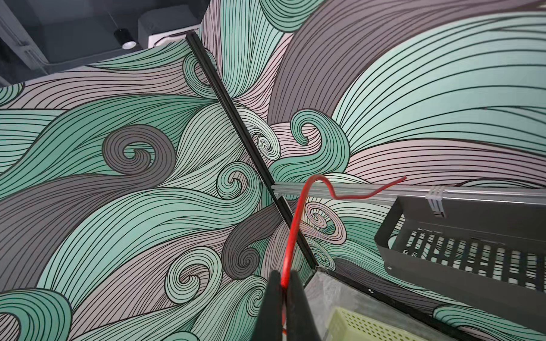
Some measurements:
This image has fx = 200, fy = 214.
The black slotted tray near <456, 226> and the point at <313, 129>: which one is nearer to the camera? The black slotted tray near <456, 226>.
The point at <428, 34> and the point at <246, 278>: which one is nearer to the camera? The point at <428, 34>.
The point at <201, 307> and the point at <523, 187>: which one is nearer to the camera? The point at <523, 187>.
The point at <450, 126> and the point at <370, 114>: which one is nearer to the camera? The point at <450, 126>.
